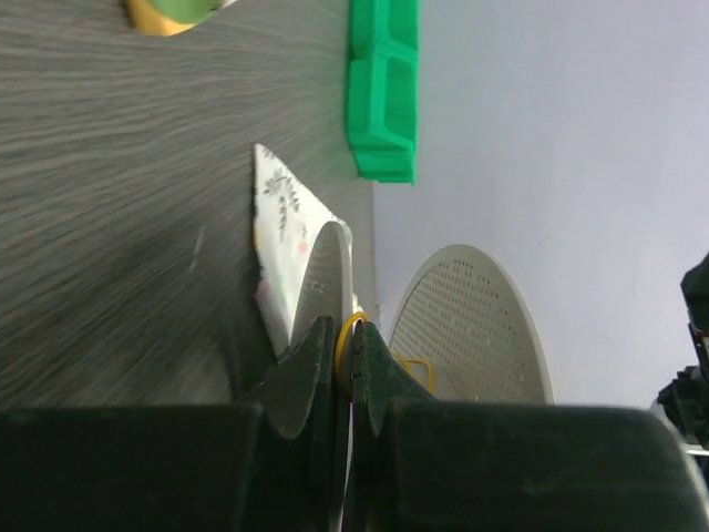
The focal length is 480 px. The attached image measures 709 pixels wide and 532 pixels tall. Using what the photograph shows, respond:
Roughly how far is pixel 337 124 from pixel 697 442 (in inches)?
22.26

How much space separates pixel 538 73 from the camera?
802 millimetres

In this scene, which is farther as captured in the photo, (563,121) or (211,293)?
(563,121)

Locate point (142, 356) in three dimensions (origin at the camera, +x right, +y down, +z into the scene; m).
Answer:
(-0.074, 0.031, 0.164)

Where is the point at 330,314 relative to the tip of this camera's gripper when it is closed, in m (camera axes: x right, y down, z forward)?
(-0.003, -0.003, 0.003)

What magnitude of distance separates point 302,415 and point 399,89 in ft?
2.111

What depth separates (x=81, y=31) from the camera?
0.134m

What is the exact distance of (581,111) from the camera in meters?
0.814

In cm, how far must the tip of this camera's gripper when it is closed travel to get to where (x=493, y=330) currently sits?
6.4

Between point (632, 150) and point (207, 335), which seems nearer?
point (207, 335)

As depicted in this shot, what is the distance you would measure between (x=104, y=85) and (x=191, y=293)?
3.39 inches

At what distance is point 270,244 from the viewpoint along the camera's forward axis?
296mm

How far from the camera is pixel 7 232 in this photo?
110 millimetres

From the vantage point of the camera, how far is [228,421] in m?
0.032

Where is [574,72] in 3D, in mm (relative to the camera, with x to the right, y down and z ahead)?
(364, -320, 794)

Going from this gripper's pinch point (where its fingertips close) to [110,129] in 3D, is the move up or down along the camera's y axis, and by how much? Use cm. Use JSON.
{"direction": "up", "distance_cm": 6.1}

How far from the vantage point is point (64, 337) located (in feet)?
0.421

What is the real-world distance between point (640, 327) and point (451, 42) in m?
0.647

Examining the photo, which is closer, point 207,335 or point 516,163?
point 207,335

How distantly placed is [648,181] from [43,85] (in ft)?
3.074

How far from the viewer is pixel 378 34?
1.875ft

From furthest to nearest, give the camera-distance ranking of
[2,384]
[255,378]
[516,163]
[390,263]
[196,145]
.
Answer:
[390,263] → [516,163] → [255,378] → [196,145] → [2,384]

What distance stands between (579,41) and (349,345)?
84.9 centimetres

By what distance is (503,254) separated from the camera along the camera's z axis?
3.022 feet

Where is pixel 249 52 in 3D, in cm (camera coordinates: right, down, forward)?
(-5.8, -11.8, 26.3)

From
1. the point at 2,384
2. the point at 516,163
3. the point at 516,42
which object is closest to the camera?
the point at 2,384

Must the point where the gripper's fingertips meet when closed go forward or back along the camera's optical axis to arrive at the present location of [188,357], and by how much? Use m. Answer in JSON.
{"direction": "forward", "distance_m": 0.048}
